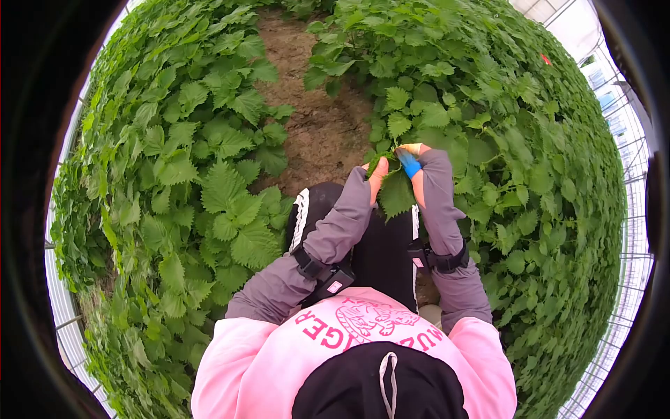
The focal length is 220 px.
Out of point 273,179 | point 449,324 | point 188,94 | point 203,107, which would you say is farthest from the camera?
point 273,179

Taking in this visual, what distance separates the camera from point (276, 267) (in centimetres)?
31.3

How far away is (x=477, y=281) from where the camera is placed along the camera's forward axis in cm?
29.4

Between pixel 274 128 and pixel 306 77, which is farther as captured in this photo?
pixel 306 77

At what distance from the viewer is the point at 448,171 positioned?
278mm

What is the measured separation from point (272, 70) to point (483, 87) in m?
0.594

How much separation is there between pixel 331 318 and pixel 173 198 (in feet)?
1.279

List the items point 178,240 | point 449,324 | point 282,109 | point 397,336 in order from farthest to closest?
point 282,109 > point 178,240 > point 449,324 > point 397,336

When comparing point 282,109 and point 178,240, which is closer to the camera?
point 178,240

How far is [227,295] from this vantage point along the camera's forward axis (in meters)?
0.384

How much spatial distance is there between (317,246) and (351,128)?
0.684 metres

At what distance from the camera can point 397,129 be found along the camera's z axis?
55.2 centimetres

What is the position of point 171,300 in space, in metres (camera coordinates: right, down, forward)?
(-0.339, 0.197, 0.319)

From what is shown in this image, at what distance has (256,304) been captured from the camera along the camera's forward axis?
0.297 metres

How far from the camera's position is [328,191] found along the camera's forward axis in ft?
1.413

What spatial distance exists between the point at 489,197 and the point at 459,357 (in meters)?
0.359

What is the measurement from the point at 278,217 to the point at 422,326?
1.321 feet

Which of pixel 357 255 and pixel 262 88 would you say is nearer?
pixel 357 255

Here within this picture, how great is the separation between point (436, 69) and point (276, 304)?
61.2 cm

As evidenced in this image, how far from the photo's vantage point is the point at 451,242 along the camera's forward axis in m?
0.281

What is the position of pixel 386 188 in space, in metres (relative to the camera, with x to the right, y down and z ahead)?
(0.079, -0.026, 0.320)

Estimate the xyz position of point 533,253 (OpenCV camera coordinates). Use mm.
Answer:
(552, 132, 390)

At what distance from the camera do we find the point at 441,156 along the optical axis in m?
0.280
